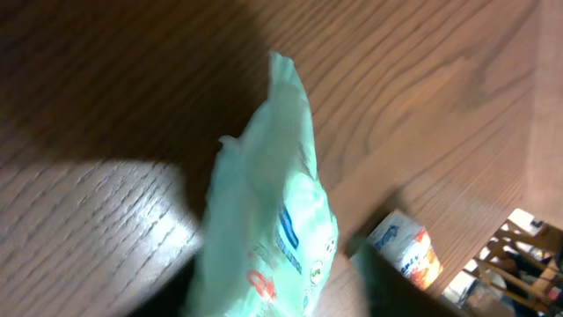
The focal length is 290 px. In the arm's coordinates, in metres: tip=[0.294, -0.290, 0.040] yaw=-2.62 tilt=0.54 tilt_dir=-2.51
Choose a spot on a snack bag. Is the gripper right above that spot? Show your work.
Snack bag: pixel (399, 238)
Where the gripper would land: (226, 199)
Gap right in the image ≈ 0.111 m
Gap up in the image ≈ -0.052 m
Image right, in the arm's axes = (cos(yaw), sin(yaw)) = (cos(-2.62), sin(-2.62)) = (-0.867, -0.498)
Image up, in the arm's axes = (-sin(yaw), cos(yaw)) = (0.498, -0.867)
Move = gap right × image right + gap up × image up = 0.111 × (-0.867, -0.498) + (-0.052) × (0.498, -0.867) = (-0.122, -0.010) m
New position = tip + move = (0.294, -0.290) + (-0.122, -0.010) = (0.172, -0.300) m
Length of the move = √((-0.122)² + (-0.010)²) = 0.122 m
Lined up (within 0.02 m)? 0.122 ≥ 0.02, so no
